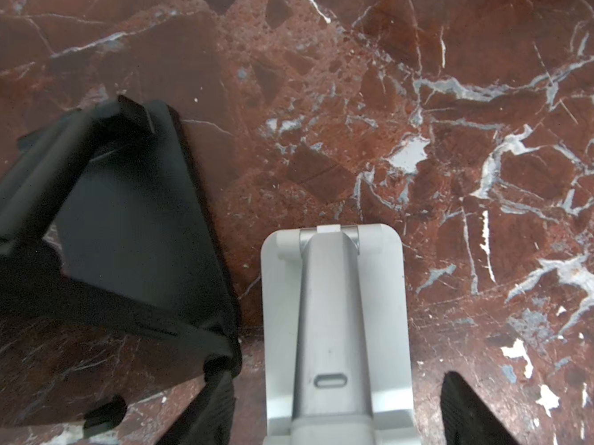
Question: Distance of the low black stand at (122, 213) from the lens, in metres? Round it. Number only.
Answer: 0.16

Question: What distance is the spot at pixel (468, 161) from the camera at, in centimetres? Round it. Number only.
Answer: 14

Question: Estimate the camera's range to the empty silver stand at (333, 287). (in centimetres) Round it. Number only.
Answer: 10

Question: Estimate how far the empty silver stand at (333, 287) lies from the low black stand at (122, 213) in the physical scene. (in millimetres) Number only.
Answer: 115

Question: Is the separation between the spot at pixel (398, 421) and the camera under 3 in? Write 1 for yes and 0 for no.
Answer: 0

